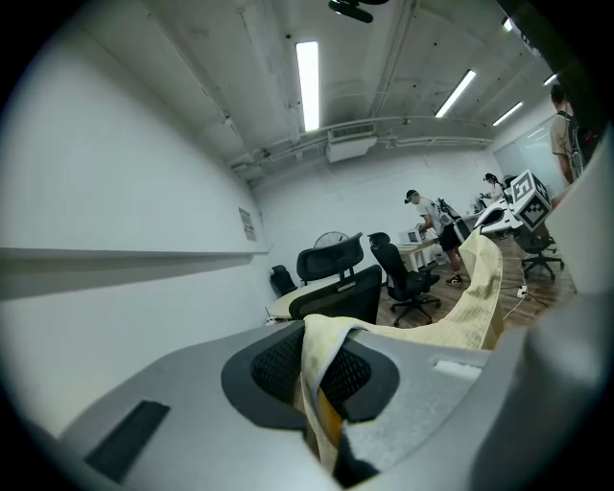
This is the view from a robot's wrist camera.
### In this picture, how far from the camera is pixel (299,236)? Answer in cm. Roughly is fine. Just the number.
299

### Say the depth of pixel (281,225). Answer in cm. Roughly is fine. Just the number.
302

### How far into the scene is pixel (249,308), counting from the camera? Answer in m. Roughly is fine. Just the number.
1.78

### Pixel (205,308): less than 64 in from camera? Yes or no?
yes

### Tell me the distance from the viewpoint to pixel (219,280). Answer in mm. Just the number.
1422

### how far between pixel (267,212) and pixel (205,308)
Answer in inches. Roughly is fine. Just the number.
92

